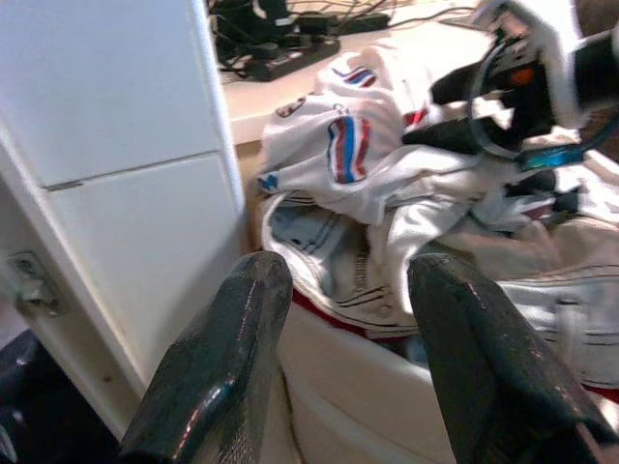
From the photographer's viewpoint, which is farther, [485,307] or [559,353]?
[559,353]

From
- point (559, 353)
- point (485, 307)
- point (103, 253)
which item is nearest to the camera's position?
point (485, 307)

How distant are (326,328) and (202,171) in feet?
0.510

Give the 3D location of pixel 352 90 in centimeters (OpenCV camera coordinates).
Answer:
(3.4, -12.6, 34.5)

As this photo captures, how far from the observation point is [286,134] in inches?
12.41

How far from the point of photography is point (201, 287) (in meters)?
0.373

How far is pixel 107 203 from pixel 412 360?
0.826ft

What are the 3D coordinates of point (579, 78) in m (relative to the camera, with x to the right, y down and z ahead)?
(0.161, -0.094, 0.237)

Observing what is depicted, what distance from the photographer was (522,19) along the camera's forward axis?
0.234 meters

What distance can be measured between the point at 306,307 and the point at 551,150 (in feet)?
0.668

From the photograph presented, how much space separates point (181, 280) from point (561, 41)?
335mm

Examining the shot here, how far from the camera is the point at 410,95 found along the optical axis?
0.341 m

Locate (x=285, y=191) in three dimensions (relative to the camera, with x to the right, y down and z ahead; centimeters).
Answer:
(-2.2, -3.4, 31.6)

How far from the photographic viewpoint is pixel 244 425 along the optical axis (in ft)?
0.208

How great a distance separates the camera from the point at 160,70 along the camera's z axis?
258 millimetres

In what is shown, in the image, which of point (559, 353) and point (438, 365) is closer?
point (438, 365)

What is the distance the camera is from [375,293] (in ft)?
0.910

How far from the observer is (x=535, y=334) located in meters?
0.065

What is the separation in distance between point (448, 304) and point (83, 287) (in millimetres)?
329

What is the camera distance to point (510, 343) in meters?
0.062

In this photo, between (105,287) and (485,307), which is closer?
(485,307)

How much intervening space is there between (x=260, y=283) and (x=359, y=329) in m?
0.223

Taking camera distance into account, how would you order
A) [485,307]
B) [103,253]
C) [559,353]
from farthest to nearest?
[103,253] > [559,353] > [485,307]
